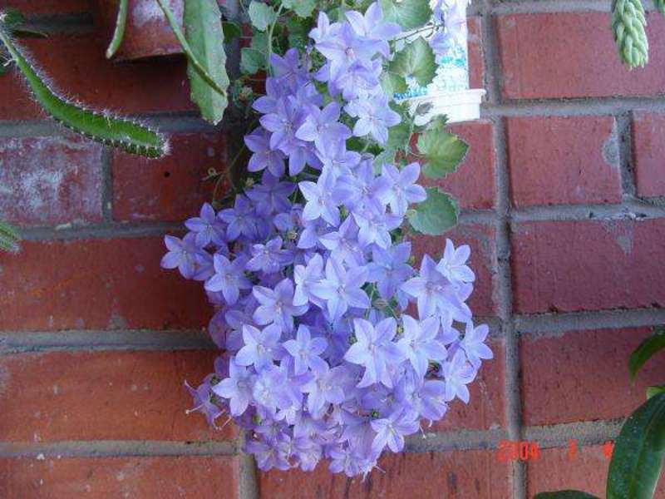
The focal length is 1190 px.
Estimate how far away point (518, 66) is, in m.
1.214
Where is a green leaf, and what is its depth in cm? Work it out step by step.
Position in the image: (435, 213)
Opposite edges: (414, 228), (454, 200)
Span in pixels = sqrt((454 - 414)^2 + (228 - 200)^2) = 49 px
Real span ≈ 4.4 cm
Distance from the camera = focal length * real span / span in pixels = 1190 * 4.4 / 49 = 106.9 cm
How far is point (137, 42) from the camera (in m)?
1.086
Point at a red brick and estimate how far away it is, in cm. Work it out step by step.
Position in the image: (563, 160)
Opposite edges: (509, 156), (618, 164)
Span in pixels = sqrt((618 - 509)^2 + (164 - 156)^2) = 109 px
Real span ≈ 11.1 cm
Distance from the camera = focal length * real span / span in pixels = 1190 * 11.1 / 109 = 121.2 cm
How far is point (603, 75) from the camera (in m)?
1.215
